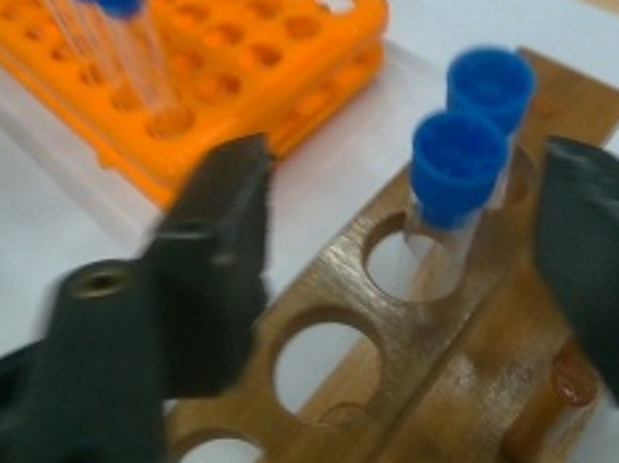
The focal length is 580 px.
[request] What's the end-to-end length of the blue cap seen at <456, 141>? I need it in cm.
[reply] 2.2cm.
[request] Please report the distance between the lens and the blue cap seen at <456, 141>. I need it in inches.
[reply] 4.0in.
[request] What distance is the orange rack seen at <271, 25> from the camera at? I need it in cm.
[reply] 24.0cm.
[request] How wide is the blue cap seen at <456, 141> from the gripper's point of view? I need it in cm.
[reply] 1.4cm.
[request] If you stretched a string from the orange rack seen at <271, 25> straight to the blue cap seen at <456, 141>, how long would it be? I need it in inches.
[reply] 6.2in.
